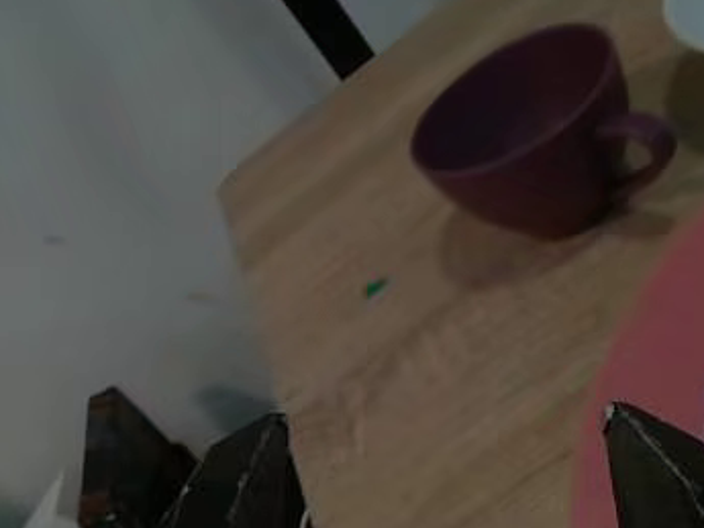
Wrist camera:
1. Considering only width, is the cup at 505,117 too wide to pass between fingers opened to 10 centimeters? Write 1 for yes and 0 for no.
0
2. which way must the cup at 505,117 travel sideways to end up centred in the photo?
left
